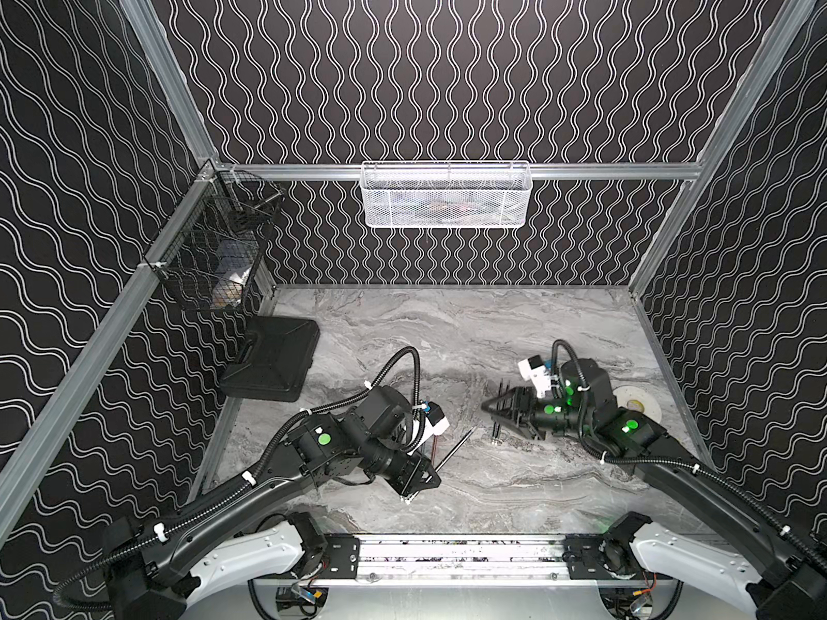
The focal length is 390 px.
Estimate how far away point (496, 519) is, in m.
0.809
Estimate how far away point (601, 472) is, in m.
0.871
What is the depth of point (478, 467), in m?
0.875
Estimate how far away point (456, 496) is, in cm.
83.9
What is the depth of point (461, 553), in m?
0.772
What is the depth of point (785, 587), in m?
0.398
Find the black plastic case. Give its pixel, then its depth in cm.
(278, 351), 100.5 cm
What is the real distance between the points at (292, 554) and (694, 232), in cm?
115.7
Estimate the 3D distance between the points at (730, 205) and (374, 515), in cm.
105.3
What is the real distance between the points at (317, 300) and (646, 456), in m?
0.974
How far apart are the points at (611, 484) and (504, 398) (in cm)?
38.0
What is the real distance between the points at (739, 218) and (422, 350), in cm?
80.1
